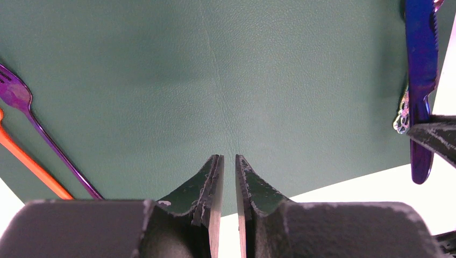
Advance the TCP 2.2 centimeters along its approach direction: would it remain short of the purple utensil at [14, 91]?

yes

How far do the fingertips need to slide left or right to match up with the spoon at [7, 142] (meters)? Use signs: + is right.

-0.158

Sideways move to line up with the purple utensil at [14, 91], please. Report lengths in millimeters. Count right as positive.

-141

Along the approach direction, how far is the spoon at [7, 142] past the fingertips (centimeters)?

1.7

